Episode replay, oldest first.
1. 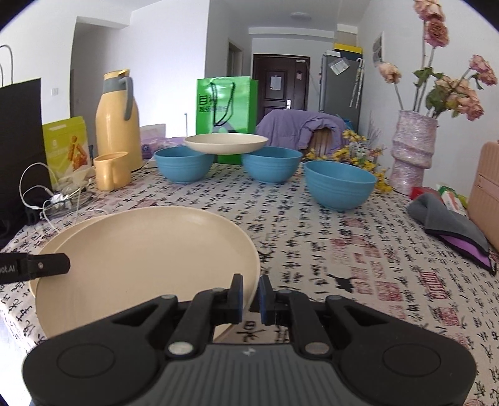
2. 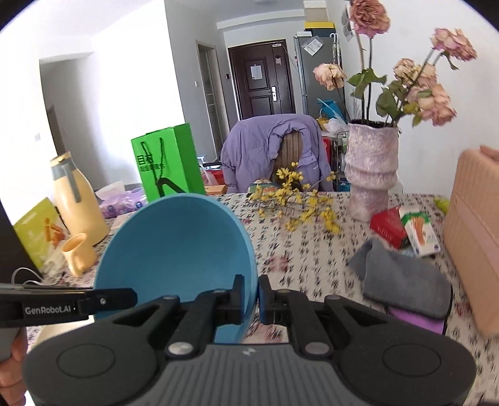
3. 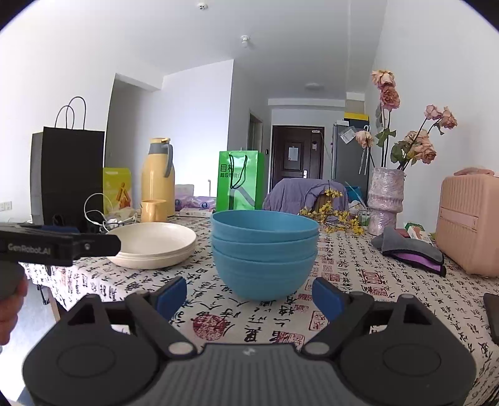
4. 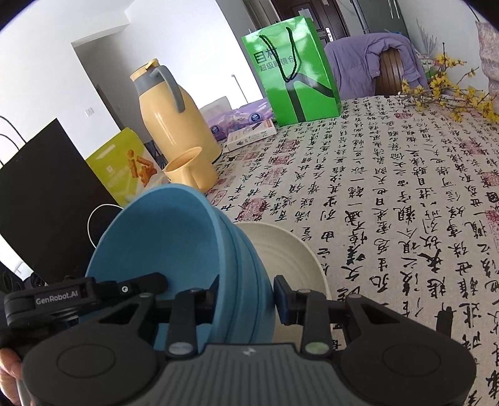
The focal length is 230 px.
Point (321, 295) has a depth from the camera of 0.092 m.
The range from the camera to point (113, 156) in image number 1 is 0.504 m.
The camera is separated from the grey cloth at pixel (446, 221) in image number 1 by 0.313 m.
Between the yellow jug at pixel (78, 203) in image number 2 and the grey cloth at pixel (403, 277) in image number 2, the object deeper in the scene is the yellow jug.
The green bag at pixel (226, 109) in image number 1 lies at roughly 0.605 m from the camera.
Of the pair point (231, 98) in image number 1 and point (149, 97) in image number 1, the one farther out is point (149, 97) in image number 1.
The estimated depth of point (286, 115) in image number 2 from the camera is 1.101 m.
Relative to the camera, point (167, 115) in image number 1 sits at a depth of 2.695 m.
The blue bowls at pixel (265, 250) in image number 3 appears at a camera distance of 0.247 m.
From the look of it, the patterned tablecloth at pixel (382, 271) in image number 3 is 0.410 m from the camera.
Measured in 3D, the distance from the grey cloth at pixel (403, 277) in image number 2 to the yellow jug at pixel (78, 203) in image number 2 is 0.807 m.
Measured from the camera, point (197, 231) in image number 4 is 0.170 m away.
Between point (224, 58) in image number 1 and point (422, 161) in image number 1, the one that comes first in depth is point (422, 161) in image number 1.
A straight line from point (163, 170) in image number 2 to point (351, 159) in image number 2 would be 0.501 m long.
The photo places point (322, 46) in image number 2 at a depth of 2.082 m.
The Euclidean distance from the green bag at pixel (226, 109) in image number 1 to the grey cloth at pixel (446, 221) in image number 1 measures 0.612 m.
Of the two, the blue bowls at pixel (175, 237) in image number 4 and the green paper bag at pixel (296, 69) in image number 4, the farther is the green paper bag.
